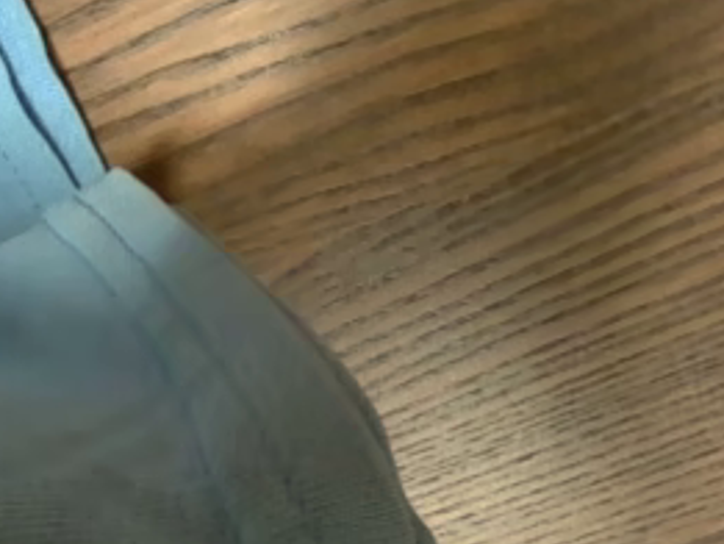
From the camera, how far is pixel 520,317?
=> 178 mm
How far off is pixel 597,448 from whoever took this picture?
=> 188 mm
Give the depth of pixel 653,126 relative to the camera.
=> 163 mm
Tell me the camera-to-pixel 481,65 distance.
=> 161 mm
